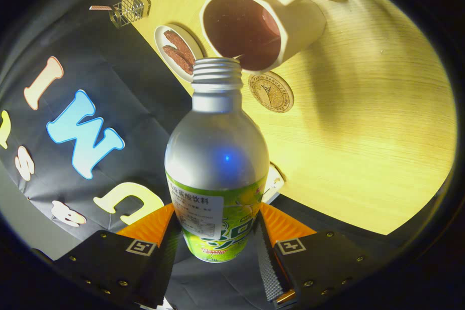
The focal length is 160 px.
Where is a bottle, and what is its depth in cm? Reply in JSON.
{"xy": [215, 160], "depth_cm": 7.6}
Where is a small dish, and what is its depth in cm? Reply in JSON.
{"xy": [162, 41], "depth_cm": 37.6}
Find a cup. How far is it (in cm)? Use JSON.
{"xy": [254, 39], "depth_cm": 14.3}
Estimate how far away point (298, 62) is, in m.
0.19
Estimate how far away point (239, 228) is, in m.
0.10
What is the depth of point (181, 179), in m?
0.08
